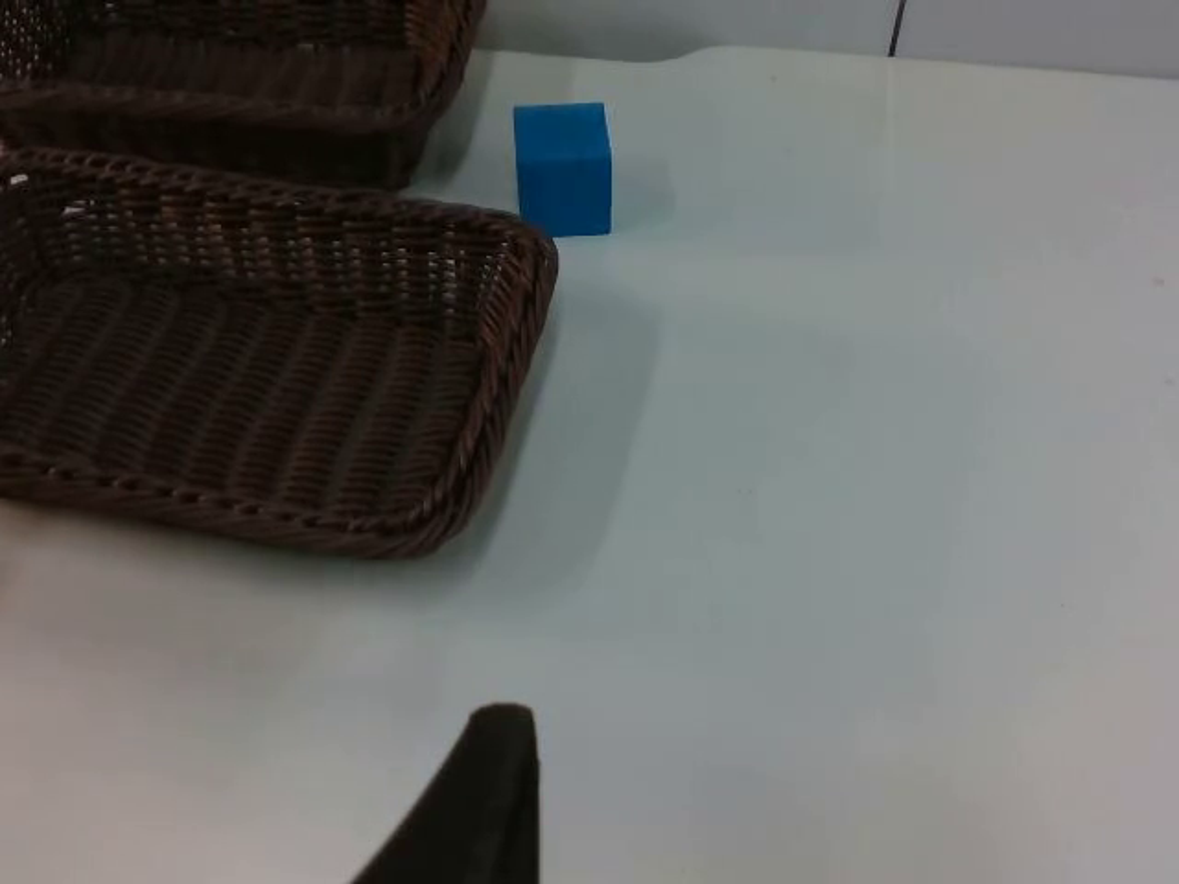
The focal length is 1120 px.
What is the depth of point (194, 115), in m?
0.56
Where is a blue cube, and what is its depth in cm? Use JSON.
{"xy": [562, 139], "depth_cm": 57.6}
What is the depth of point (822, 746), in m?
0.41
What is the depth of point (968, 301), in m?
0.57
